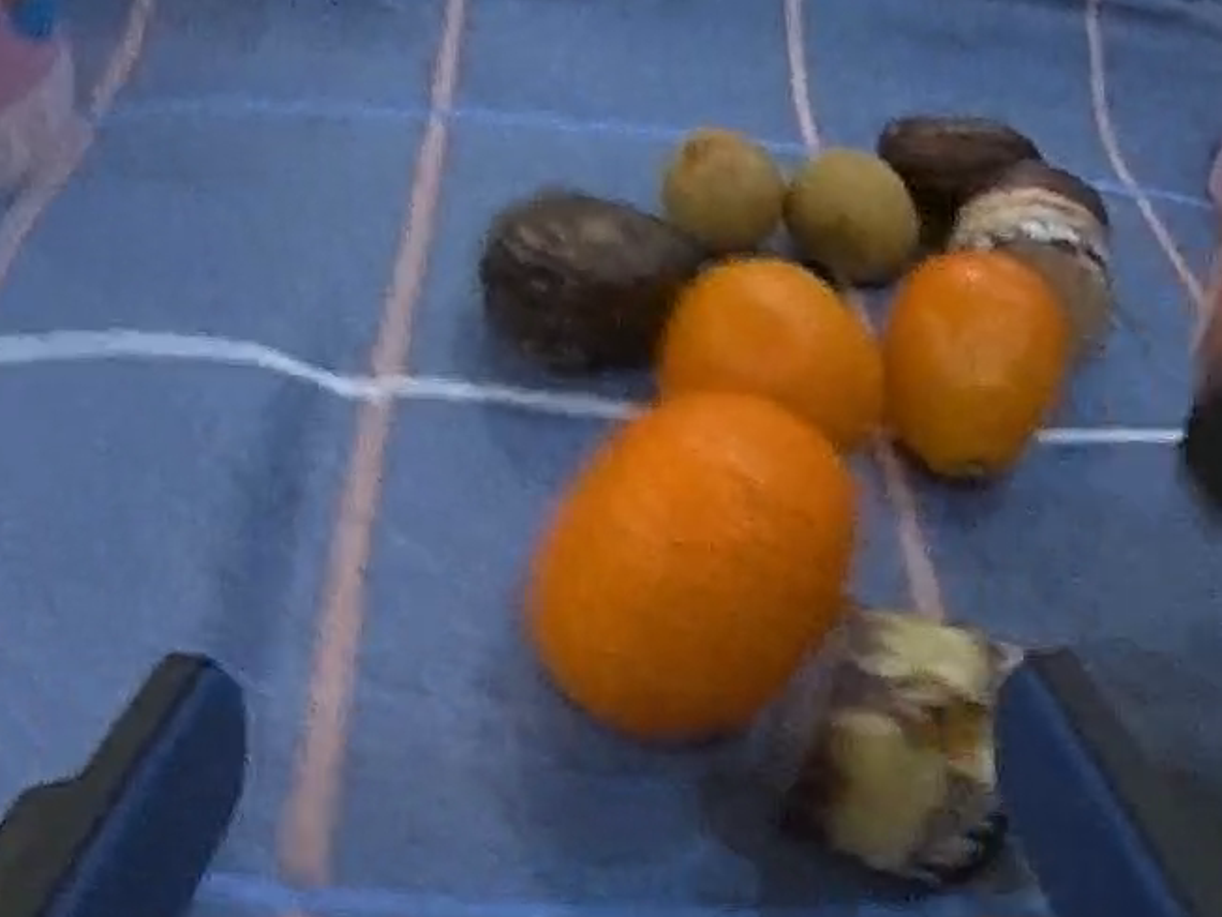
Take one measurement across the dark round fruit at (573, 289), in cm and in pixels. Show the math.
Real span: about 3.3 cm
Edge pixels: (535, 361), (621, 203)
Apparent span = sqrt((621 - 535)^2 + (361 - 203)^2) = 180 px
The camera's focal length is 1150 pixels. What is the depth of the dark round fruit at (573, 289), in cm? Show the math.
Distance = focal length * real span / apparent span = 1150 * 3.3 / 180 = 21.1 cm
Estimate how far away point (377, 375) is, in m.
0.202
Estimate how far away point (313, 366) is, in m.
0.202
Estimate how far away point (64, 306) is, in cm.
20.8
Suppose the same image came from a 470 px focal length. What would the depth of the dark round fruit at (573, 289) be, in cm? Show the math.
Distance = focal length * real span / apparent span = 470 * 3.3 / 180 = 8.6 cm
